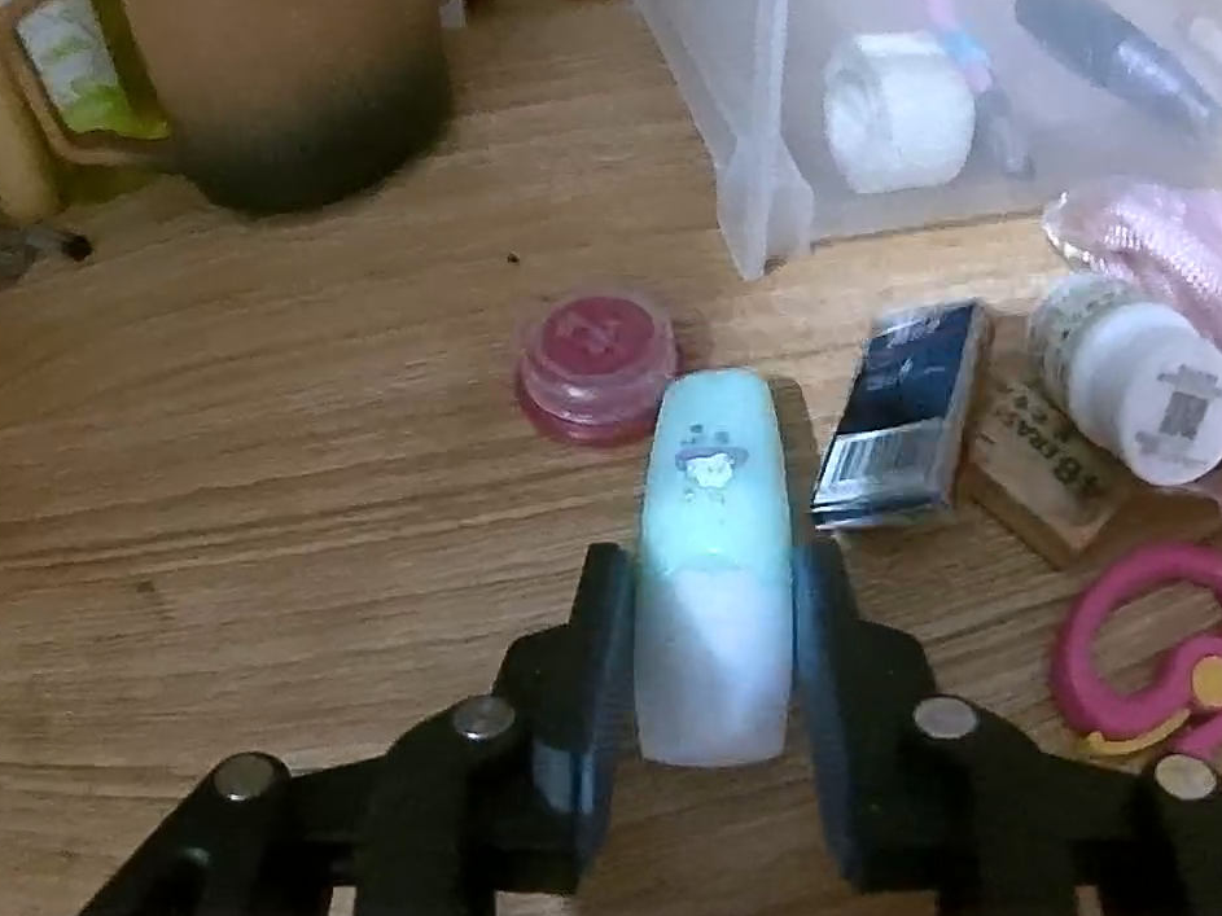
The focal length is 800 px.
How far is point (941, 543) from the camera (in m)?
0.142
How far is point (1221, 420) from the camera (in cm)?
11.4
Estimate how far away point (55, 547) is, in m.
0.131
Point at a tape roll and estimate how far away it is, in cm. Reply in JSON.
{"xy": [897, 114], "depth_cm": 16.3}
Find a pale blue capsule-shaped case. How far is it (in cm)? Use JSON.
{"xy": [710, 565], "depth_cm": 11.2}
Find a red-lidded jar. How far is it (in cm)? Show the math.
Location: (599, 358)
Opposite edges: (560, 439), (631, 300)
Size in the image = √((631 − 560)² + (439 − 300)²) = 156 px
Physical size ≈ 3.2 cm
Distance from the camera = focal length × physical size / size in the image = 800 × 3.2 / 156 = 16.4 cm
